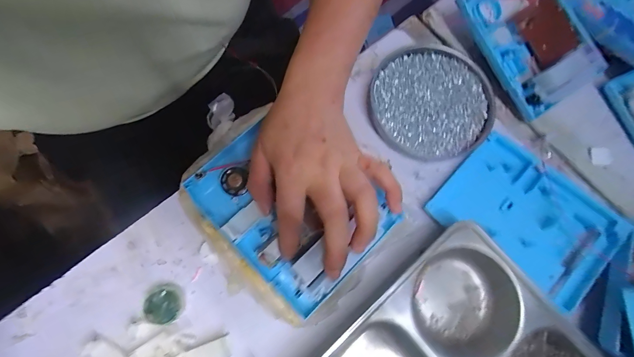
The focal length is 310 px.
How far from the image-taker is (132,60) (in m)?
0.229

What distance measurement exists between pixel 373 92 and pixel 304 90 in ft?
0.399

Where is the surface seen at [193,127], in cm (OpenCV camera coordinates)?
(-16.0, -6.6, 39.5)

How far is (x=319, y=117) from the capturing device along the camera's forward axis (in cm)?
25.3

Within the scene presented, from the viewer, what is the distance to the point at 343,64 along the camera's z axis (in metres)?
0.274

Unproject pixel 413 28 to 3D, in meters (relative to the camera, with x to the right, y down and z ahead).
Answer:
(0.121, -0.187, 0.381)

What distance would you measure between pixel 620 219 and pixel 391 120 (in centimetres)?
24.6

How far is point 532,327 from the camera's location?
0.282m

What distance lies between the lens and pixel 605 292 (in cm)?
27.7

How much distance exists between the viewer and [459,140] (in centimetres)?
33.8

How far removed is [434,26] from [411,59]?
0.065 m

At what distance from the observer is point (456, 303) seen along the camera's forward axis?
30.9cm

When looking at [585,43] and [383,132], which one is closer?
[383,132]

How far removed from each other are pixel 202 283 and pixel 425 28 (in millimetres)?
392

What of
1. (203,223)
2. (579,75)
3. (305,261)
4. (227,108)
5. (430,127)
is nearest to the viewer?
(305,261)

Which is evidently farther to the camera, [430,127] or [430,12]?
[430,12]

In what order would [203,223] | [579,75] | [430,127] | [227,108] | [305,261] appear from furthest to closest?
[579,75] → [430,127] → [227,108] → [203,223] → [305,261]

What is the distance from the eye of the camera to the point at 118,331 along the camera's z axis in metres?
0.282

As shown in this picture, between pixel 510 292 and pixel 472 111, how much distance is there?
190 mm

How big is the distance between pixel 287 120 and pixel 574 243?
0.312 metres

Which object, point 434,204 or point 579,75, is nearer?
point 434,204

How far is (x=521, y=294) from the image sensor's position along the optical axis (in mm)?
279

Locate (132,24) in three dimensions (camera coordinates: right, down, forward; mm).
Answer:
(-128, -107, 212)
